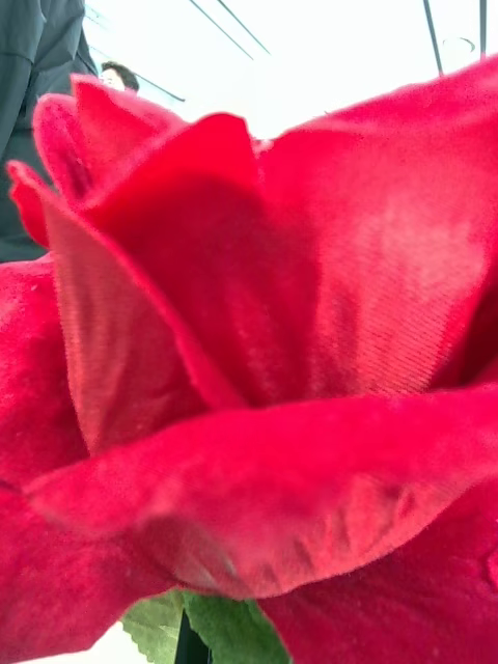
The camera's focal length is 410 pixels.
Q: How much distance separates the camera from the surface at (188, 39)?
A: Roughly 15.4 ft.
Q: Compute the depth of the surface at (378, 18) in camera coordinates.
A: The camera is 12.1 ft from the surface at (378, 18).
Q: What is the distance between the camera and the surface at (284, 60)?
A: About 16.1 ft.
